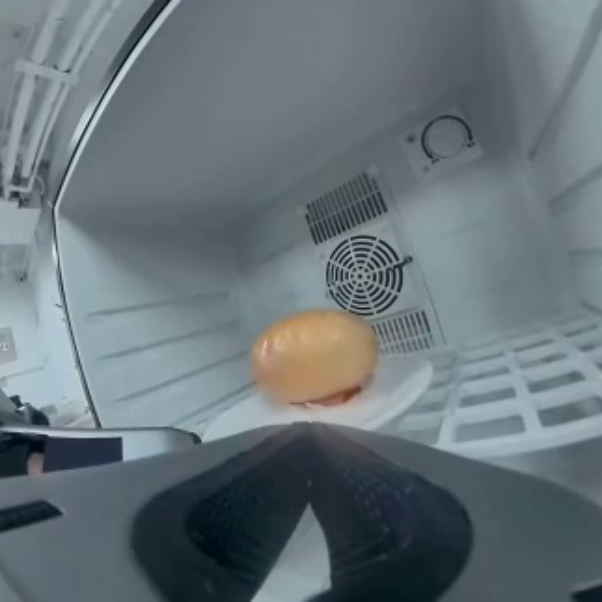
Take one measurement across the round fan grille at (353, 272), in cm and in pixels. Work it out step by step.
Physical size ≈ 7.9 cm
Opposite edges: (326, 266), (401, 284)
Size in pixels = √((401 − 326)² + (284 − 266)²) = 77 px
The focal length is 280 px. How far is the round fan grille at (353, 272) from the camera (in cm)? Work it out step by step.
Distance from the camera = focal length × physical size ÷ size in pixels = 280 × 7.9 ÷ 77 = 28.7 cm
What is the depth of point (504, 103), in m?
0.172
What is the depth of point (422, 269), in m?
0.252
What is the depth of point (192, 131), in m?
0.190
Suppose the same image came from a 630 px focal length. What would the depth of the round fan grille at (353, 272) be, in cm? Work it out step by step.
Distance from the camera = focal length × physical size ÷ size in pixels = 630 × 7.9 ÷ 77 = 64.6 cm
